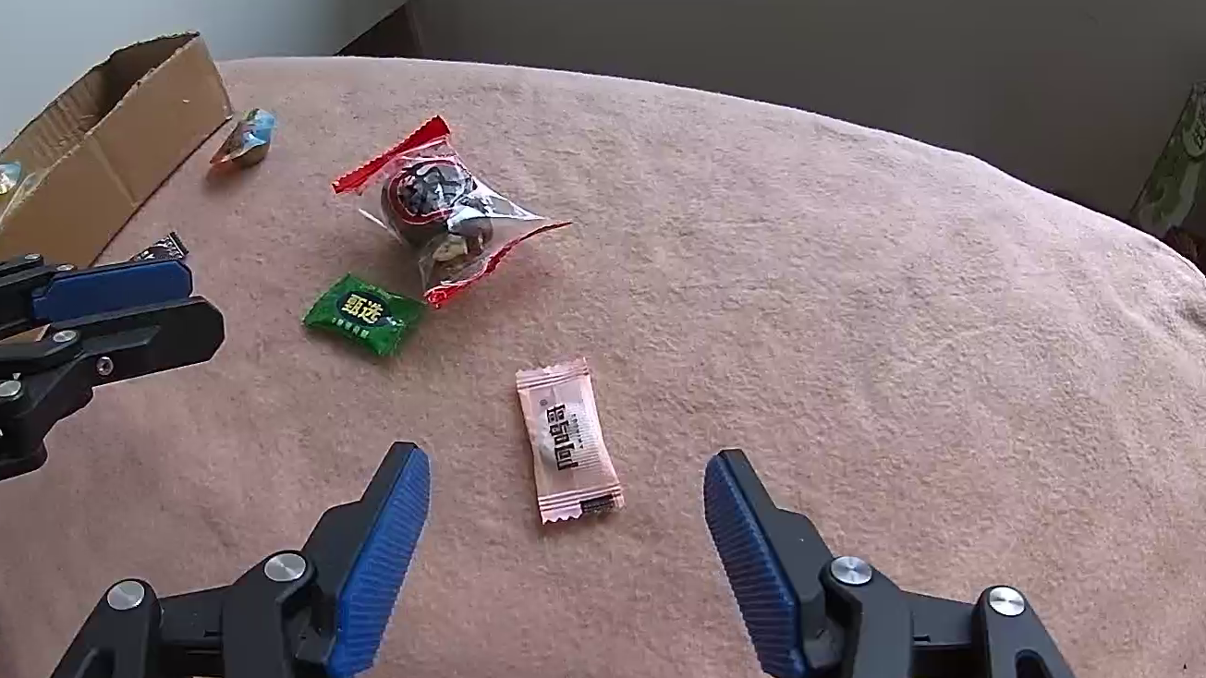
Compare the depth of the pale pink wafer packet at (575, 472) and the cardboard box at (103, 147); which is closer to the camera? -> the pale pink wafer packet
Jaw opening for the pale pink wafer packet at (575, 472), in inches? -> 0.8 in
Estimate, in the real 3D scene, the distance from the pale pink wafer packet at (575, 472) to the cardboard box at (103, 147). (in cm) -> 29.9 cm
